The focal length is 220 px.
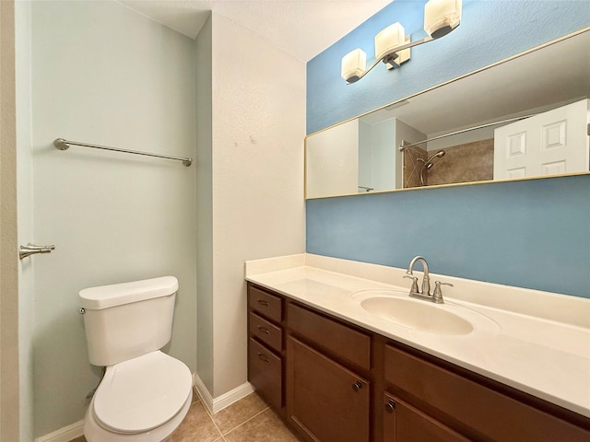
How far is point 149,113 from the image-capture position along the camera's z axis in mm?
1460

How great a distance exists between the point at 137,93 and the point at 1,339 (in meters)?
1.38

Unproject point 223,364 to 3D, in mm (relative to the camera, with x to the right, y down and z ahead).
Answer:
(-464, 932, 1462)

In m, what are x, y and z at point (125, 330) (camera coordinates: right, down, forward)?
(-0.91, 0.59, 1.21)

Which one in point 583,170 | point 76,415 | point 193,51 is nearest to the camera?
point 583,170

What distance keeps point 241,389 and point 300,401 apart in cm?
57

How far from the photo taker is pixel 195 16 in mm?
1436

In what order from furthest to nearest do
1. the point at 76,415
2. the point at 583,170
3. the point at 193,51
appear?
the point at 193,51 > the point at 76,415 > the point at 583,170

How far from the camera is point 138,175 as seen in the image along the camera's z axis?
142 centimetres

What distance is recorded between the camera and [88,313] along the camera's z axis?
1.14 m

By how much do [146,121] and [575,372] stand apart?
2171 millimetres

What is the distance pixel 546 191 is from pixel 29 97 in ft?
7.67

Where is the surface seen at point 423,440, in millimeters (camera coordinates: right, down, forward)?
(410, 702, 718)

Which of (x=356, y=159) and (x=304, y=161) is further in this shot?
(x=304, y=161)

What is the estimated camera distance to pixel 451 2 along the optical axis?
1005 mm

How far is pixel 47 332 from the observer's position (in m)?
1.18

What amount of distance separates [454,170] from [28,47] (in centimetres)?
213

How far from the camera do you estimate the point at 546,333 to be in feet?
2.62

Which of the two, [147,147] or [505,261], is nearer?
[505,261]

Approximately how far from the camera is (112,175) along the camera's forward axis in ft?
4.41

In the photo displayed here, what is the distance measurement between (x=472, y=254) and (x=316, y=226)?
1028mm

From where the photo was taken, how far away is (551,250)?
0.90 metres

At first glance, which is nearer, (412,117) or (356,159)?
(412,117)
